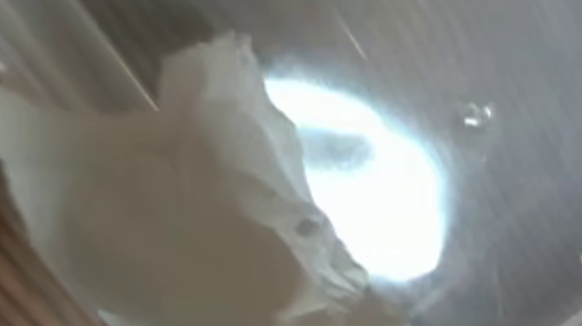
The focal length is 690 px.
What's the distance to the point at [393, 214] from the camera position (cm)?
About 23.9 centimeters.
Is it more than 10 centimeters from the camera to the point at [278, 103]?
Yep.
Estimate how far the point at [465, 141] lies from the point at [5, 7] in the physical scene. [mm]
About 155 millimeters.
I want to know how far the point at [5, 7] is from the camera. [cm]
About 19.7 centimeters.
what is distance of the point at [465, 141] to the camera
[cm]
About 24.1 centimeters.
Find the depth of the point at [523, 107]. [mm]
About 244 millimeters.
